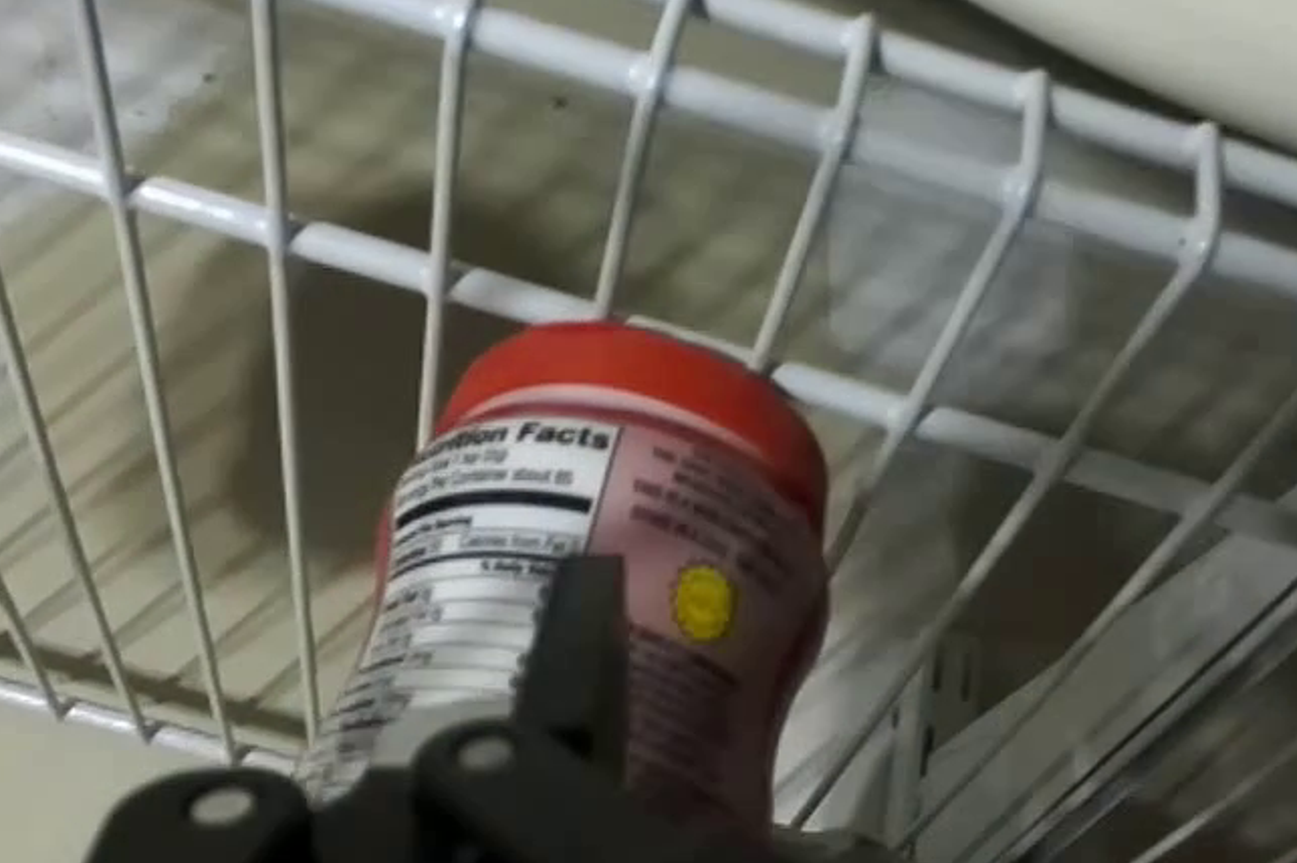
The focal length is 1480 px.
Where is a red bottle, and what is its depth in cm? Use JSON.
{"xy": [610, 492], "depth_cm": 20.2}
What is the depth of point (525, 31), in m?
0.189
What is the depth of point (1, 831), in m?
0.421
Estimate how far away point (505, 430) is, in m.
0.212
